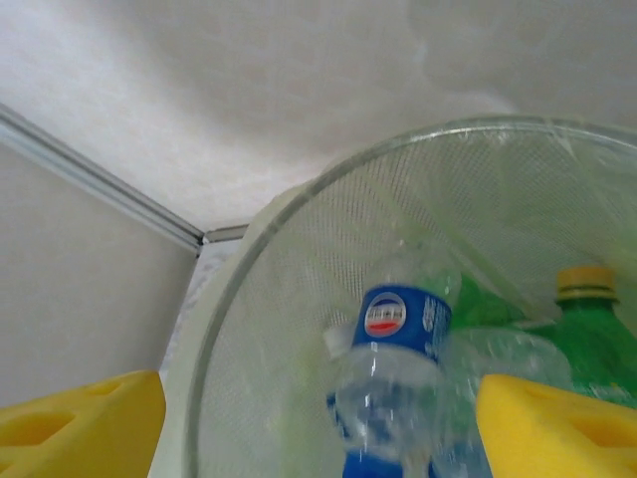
Prompt: Figure out the distance from the fingertips to the bin at 290,300. Roughly is fine.
Response: Approximately 18 cm.

Prompt: Left of the end effector or right of it, where's the blue label at 398,340?
Response: Right.

Prompt: Robot, is the yellow cap at 586,278 under 30 cm from your finger tips? Reply YES or NO.
Response: YES.

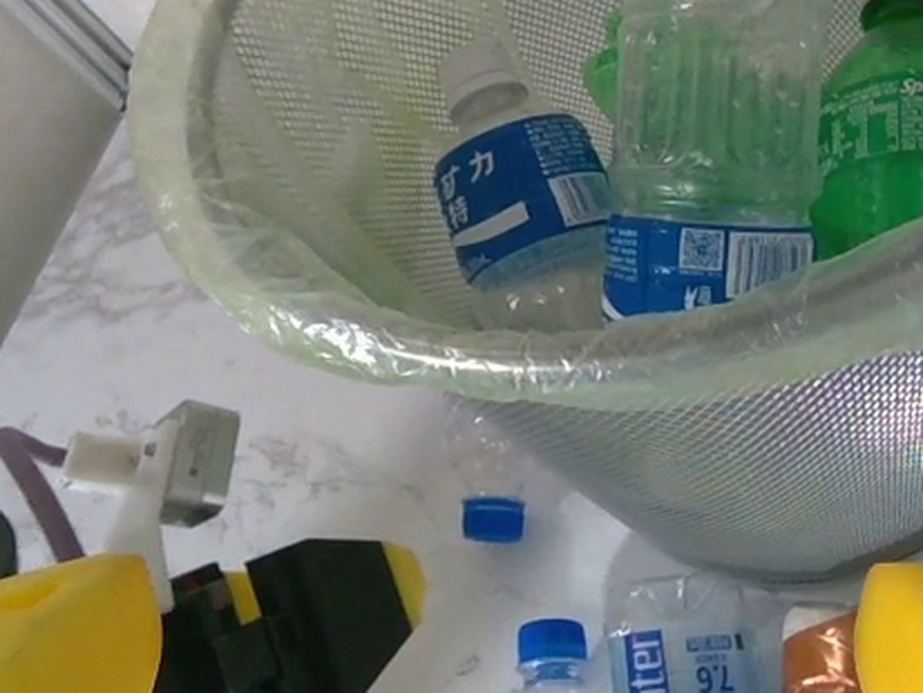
Prompt: Figure out the distance from the fingertips to the bin at 772,486. Roughly is fine.
Response: Approximately 18 cm.

Prompt: Left of the end effector or right of it, where's the green bottle at 906,135?
Response: Right.

Prompt: Robot, is the pale green bag at 372,338 under 6.5 cm from your finger tips? Reply YES or NO.
Response: NO.

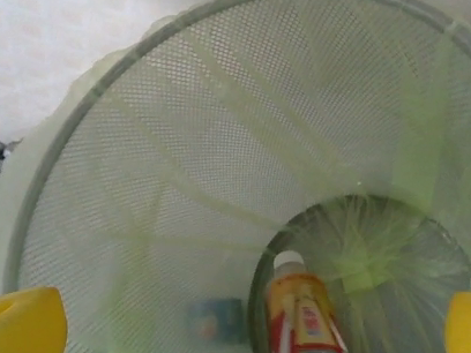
Prompt: Figure out the distance from the fingertips to the red-labelled bottle at 307,336. Roughly is fine.
Response: Approximately 32 cm.

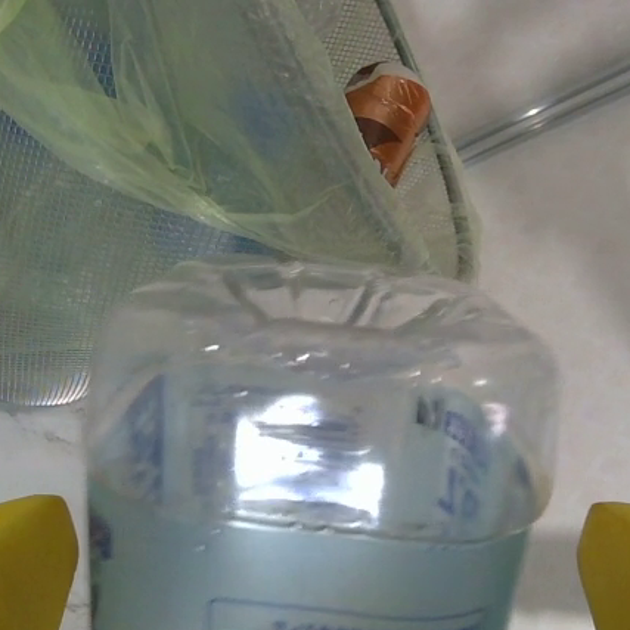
Prompt: Figure out the distance from the fingertips to the orange-labelled bottle at 385,115. Roughly is fine.
Response: Approximately 29 cm.

